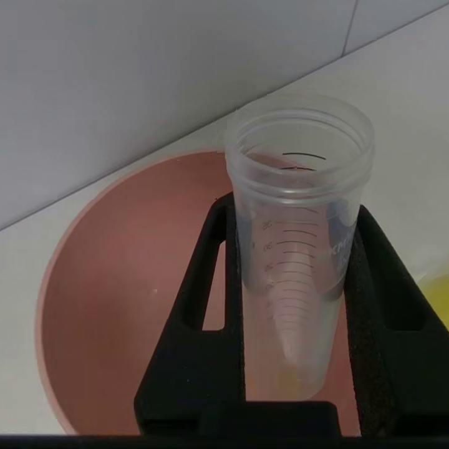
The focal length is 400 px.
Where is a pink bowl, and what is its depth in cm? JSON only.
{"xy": [120, 280], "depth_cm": 21.3}
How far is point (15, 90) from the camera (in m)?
0.202
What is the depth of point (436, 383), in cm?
6.6
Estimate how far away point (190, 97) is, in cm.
28.3
